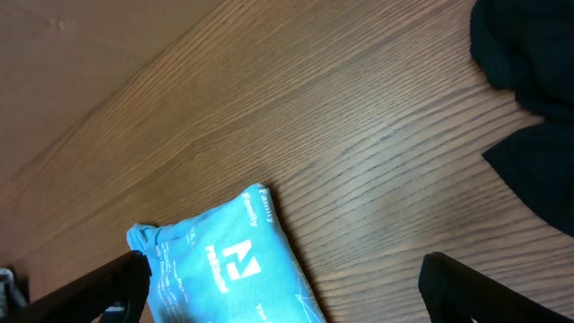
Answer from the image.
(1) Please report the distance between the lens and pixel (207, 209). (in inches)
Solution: 15.8 in, roughly.
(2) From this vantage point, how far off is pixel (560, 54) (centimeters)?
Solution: Somewhere near 22.6 cm.
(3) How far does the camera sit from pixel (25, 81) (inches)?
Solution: 15.2 in or so.
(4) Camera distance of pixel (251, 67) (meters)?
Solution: I'd say 0.378 m.
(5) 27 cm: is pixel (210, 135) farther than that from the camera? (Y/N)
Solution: Y
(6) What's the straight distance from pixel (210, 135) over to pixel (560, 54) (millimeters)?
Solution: Around 367 mm, point to point.
